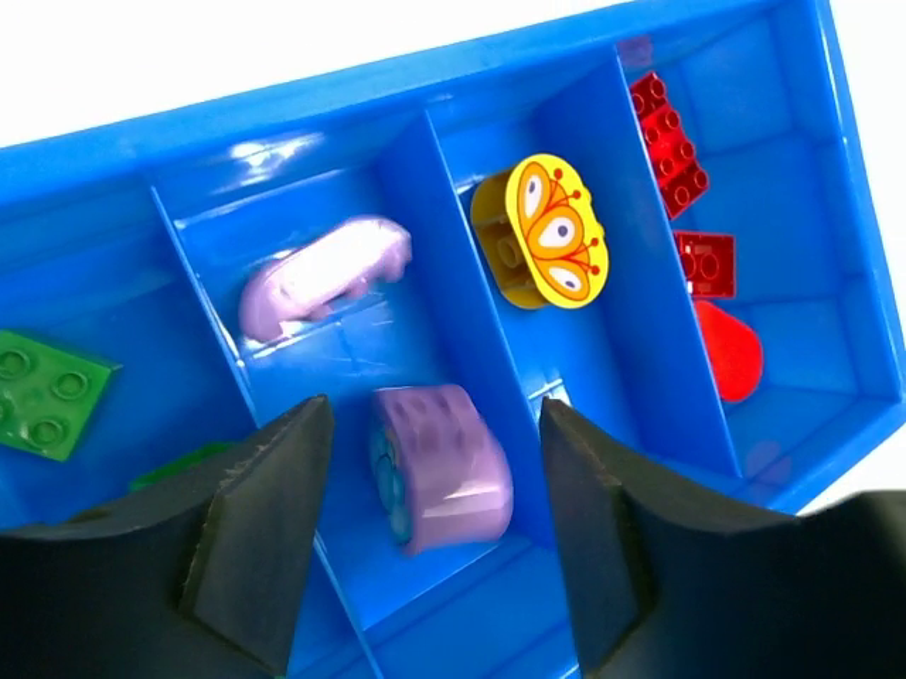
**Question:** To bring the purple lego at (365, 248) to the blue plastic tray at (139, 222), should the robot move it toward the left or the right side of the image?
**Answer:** Left

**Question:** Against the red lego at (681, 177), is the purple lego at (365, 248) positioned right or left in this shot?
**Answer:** Left

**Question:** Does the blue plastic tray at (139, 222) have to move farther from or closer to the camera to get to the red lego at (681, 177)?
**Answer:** Farther

